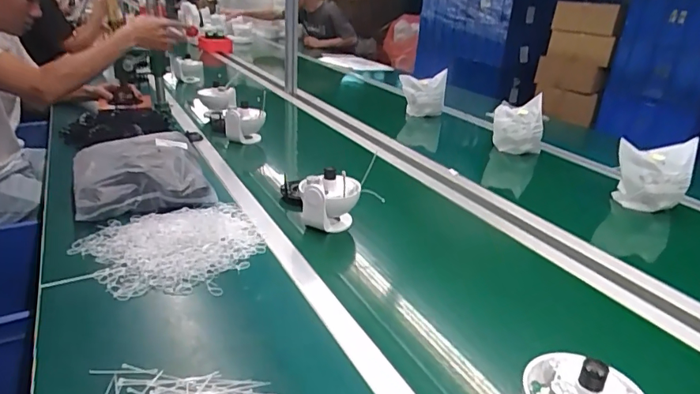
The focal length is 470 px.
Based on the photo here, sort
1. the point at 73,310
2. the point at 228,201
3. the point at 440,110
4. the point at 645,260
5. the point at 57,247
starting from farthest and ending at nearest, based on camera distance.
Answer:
the point at 440,110 → the point at 645,260 → the point at 228,201 → the point at 57,247 → the point at 73,310

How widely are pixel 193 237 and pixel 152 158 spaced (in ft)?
0.822

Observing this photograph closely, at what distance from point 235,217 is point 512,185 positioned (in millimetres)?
914

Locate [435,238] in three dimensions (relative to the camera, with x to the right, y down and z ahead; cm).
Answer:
(16.5, 7.9, 91.6)

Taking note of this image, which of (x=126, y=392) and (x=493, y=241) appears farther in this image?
(x=493, y=241)

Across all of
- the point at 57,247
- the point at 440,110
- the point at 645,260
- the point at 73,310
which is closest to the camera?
the point at 73,310

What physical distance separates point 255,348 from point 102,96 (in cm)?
118.0

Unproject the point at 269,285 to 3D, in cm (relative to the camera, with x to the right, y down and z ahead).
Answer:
(-12.7, 14.0, 75.4)

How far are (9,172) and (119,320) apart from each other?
0.960m

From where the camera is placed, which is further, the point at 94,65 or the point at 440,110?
the point at 440,110

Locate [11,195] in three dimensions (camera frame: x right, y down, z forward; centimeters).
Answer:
(-91.8, -0.5, 128.1)

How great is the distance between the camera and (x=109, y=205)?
0.878 meters

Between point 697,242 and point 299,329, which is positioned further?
point 697,242

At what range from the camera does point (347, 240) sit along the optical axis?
2.871 feet

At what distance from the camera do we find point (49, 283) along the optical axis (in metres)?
0.709

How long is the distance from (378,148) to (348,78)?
139.1 cm

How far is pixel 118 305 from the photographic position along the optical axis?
2.234 ft

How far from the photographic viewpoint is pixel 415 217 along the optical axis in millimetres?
921

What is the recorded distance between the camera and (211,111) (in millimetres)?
1654

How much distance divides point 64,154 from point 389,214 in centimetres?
91.1

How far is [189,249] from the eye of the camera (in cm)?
79.5

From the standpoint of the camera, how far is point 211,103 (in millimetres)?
1606

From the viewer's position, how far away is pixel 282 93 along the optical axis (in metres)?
2.119
